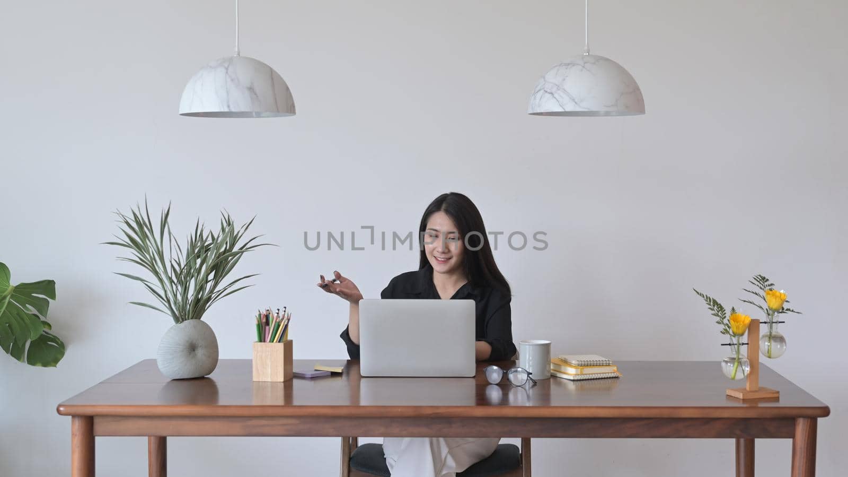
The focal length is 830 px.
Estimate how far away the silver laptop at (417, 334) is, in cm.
250.0
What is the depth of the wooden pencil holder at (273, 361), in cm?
245.3
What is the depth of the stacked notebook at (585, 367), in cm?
251.8
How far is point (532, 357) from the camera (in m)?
2.479
